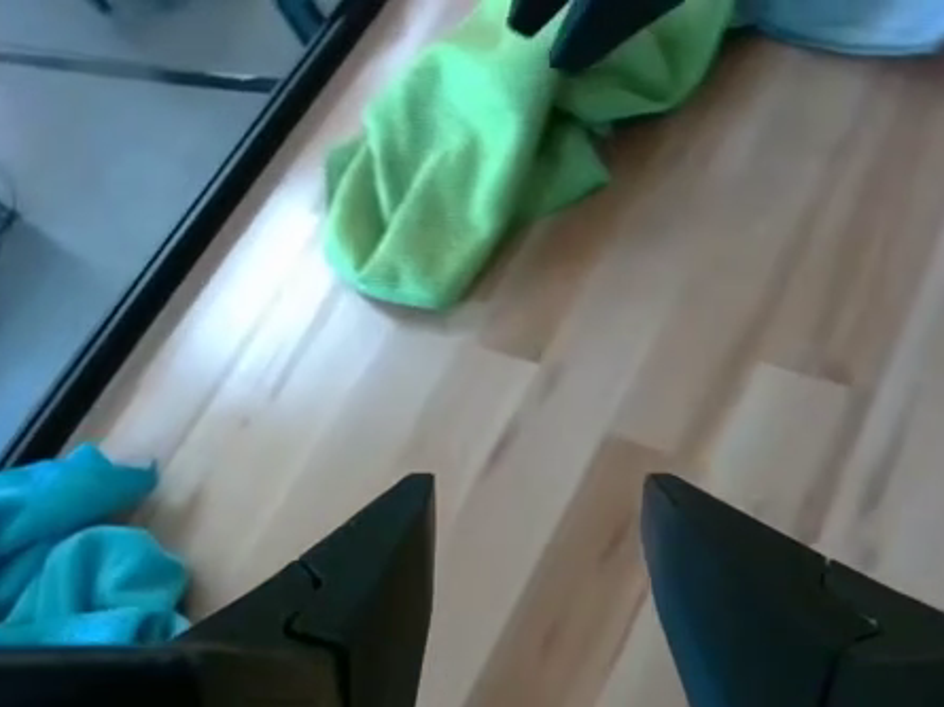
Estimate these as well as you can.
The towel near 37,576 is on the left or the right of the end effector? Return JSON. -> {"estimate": "left"}
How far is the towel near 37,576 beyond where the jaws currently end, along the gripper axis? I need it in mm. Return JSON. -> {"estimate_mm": 187}
